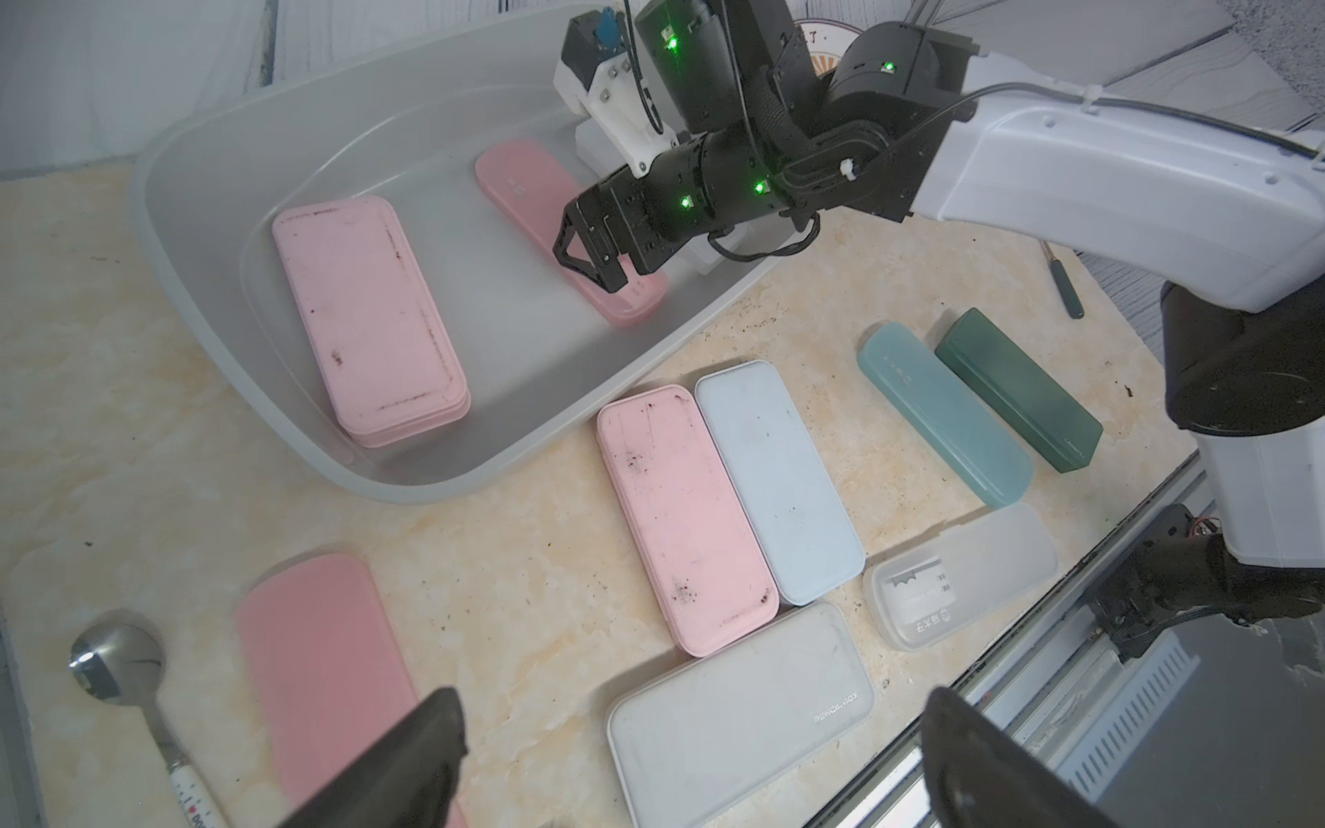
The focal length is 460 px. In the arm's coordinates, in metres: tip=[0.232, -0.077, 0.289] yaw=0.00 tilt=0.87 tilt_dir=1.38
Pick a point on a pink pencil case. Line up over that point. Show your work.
Pink pencil case: at (388, 360)
Going straight down, the gripper lands at: (593, 649)
Error right in the image ~ -0.165 m
Error up in the image ~ 0.187 m
Image right, in the arm's axes = (cos(yaw), sin(yaw)) = (cos(0.00), sin(0.00)) = (1.000, 0.000)
Image up, in the arm's axes = (-sin(yaw), cos(yaw)) = (0.000, 1.000)
Move = error right * image right + error up * image up = -0.165 * (1.000, 0.000) + 0.187 * (0.000, 1.000) = (-0.165, 0.187) m
Target = tip + move = (0.232, -0.077) + (-0.165, 0.187) = (0.067, 0.110) m
Distance to move = sqrt((-0.165)**2 + 0.187**2) = 0.249 m
Already lined up (within 0.02 m)? 0.249 >= 0.02, so no
